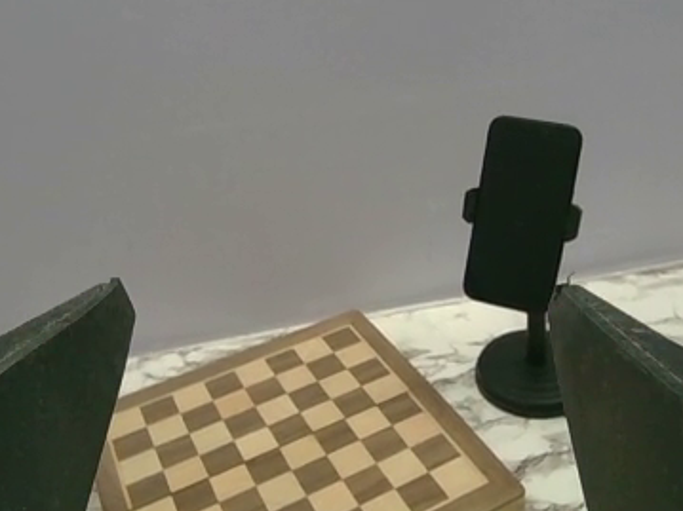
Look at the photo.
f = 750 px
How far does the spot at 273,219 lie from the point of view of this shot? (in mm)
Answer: 758mm
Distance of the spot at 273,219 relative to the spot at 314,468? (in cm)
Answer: 25.9cm
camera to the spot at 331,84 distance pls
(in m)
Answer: 0.697m
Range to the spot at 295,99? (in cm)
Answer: 69.9cm
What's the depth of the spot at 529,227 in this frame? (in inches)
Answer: 21.8in
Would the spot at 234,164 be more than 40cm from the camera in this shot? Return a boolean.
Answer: true
